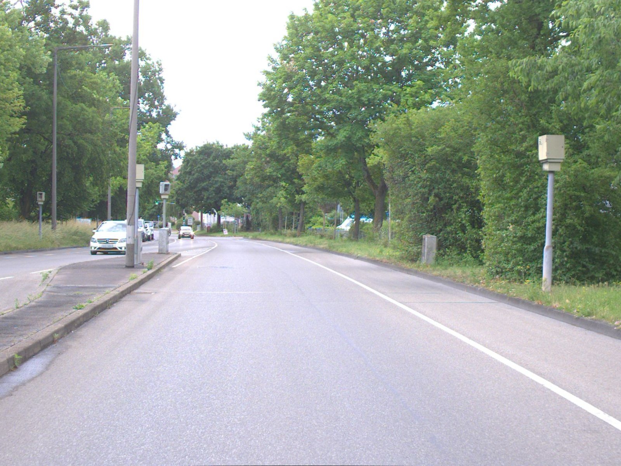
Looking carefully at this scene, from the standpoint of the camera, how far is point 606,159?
27.0 metres

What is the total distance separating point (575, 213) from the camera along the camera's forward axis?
27.5m

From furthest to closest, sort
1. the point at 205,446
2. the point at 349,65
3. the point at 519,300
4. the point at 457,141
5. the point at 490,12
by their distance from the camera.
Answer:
the point at 349,65 > the point at 457,141 > the point at 490,12 > the point at 519,300 > the point at 205,446

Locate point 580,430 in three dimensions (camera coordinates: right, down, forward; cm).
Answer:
(198, 143, 976)

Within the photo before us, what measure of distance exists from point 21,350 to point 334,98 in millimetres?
56530

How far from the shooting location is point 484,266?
35275 millimetres

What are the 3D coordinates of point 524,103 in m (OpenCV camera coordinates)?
(4.54, -2.74, 28.28)

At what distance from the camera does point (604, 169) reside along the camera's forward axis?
28814mm

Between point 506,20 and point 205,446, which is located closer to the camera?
point 205,446

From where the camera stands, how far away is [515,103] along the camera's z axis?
94.2ft

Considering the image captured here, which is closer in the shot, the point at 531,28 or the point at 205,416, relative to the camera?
the point at 205,416

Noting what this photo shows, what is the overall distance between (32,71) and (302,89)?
543 inches

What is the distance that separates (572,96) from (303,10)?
4644cm

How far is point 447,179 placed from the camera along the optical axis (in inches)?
1568

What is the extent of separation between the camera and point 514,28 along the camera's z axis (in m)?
29.3

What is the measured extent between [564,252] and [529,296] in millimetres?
1212

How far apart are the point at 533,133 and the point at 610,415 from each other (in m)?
17.9

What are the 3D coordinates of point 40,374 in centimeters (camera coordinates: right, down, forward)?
(-261, 136, 1280)

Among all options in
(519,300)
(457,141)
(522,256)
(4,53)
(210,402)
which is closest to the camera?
(210,402)

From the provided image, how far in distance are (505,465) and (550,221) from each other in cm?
2018

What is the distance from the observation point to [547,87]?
78.8 ft

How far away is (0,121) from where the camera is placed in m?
61.8

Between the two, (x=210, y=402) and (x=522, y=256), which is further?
(x=522, y=256)
